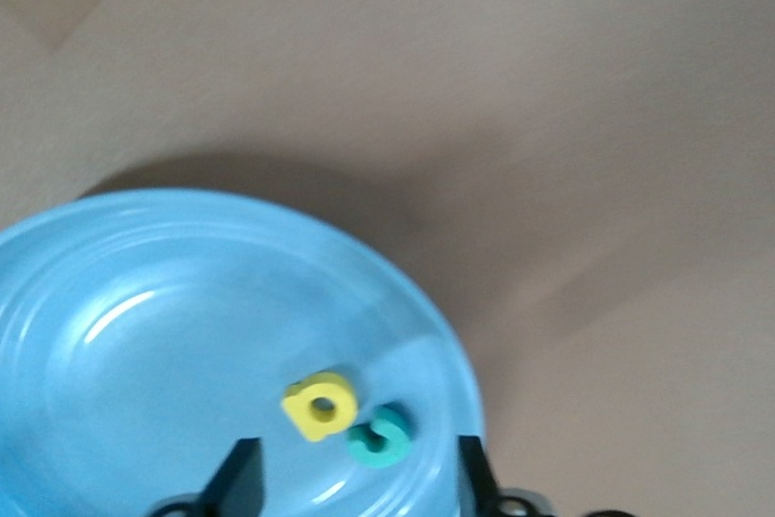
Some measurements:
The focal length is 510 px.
Only counting the approach direction, the blue plate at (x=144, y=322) is forward of the fingertip plane by 0.9 inches.
In the gripper frame, the vertical correction needed to align with the blue plate is 1.6 inches up.
The lateral move that lines the hand up with the blue plate is 3.1 inches left.
